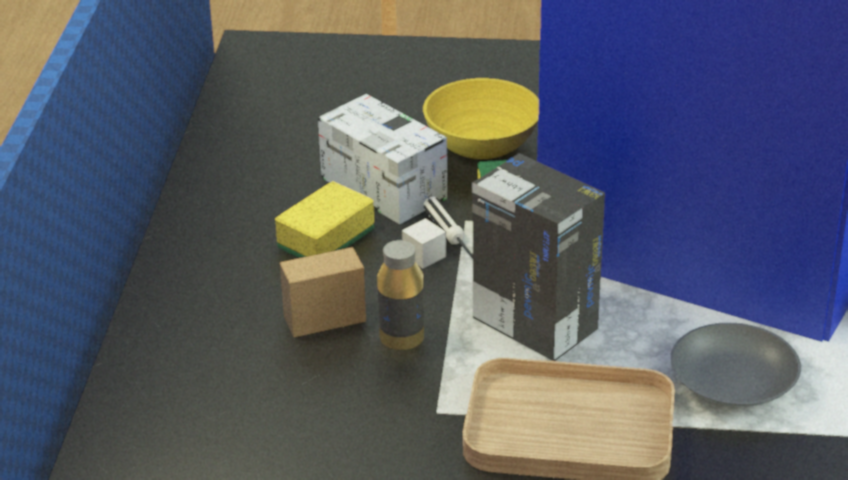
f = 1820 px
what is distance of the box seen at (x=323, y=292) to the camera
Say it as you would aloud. One hundred seventy-six centimetres
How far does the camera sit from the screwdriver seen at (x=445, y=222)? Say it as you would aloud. One hundred ninety centimetres
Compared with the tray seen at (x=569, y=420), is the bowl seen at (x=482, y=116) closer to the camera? Nope
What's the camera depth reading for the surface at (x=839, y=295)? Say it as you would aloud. One hundred seventy-four centimetres
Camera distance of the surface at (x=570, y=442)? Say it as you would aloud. One hundred sixty-four centimetres
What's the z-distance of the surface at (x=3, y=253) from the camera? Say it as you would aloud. One hundred fifty-two centimetres
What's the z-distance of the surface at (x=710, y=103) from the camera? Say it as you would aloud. One hundred sixty-seven centimetres
